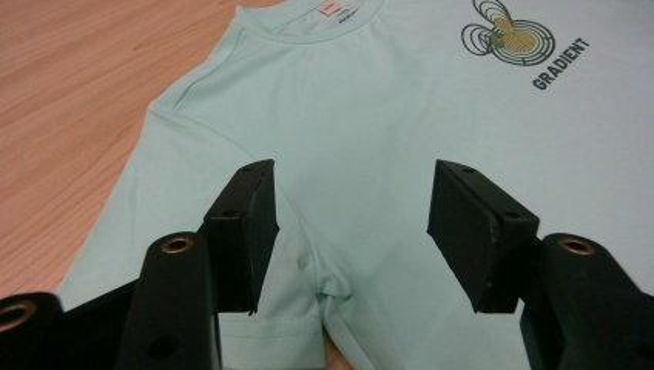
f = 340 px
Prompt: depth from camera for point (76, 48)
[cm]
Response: 24.2 cm or so.

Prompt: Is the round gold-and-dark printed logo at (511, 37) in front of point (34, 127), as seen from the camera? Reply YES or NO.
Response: NO

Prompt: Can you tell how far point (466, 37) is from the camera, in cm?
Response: Depth: 24.1 cm.

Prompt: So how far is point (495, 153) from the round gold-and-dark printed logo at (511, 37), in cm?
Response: They're about 10.7 cm apart.

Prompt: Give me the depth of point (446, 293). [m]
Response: Approximately 0.155 m.

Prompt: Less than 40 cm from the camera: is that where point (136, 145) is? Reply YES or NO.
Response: YES

